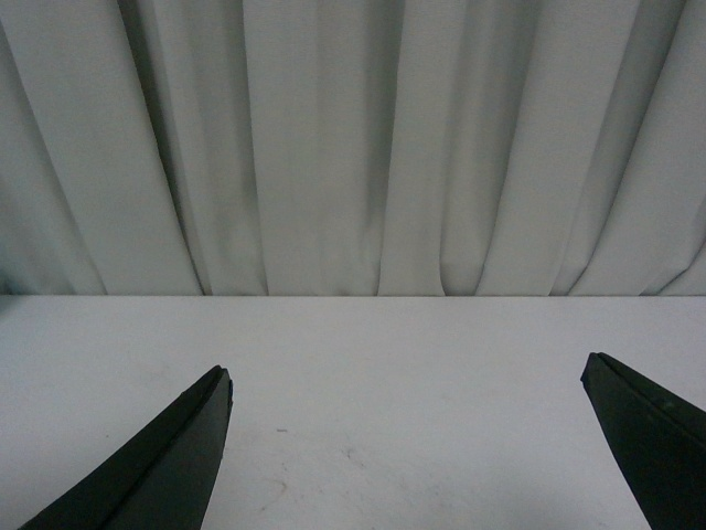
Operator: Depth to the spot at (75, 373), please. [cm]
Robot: 47.2
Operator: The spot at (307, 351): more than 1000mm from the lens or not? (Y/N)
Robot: N
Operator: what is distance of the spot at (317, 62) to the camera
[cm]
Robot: 40.5
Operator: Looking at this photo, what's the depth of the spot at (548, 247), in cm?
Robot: 51.6
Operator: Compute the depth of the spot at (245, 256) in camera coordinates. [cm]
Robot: 55.5
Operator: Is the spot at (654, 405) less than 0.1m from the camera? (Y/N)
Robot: Y
